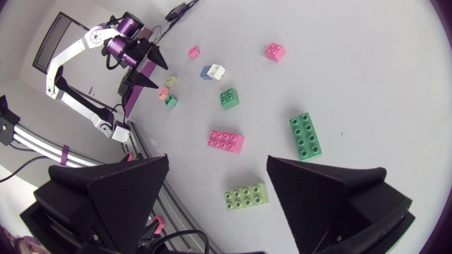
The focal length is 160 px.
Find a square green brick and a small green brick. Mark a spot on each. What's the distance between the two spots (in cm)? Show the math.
Square green brick: at (229, 101), depth ≈ 30.7 cm
Small green brick: at (306, 140), depth ≈ 19.0 cm
Difference in the image plane ≈ 11.4 cm
Depth difference = 30.7 - 19.0 = 11.7 cm
Distance = sqrt(difference in the image plane^2 + depth difference^2) = sqrt(11.4^2 + 11.7^2) = 16.3 cm
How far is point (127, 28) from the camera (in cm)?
30.9
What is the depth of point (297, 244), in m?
0.06
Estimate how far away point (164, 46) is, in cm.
83.6
